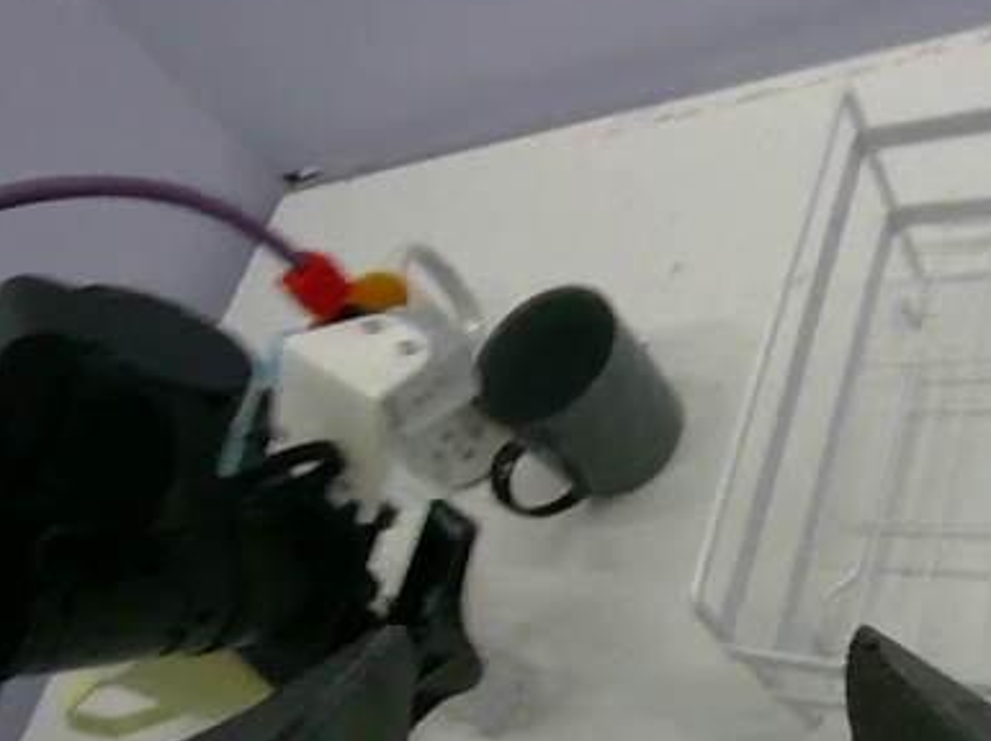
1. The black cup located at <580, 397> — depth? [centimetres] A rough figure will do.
Approximately 50 cm
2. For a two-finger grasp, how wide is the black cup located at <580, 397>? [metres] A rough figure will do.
Approximately 0.09 m
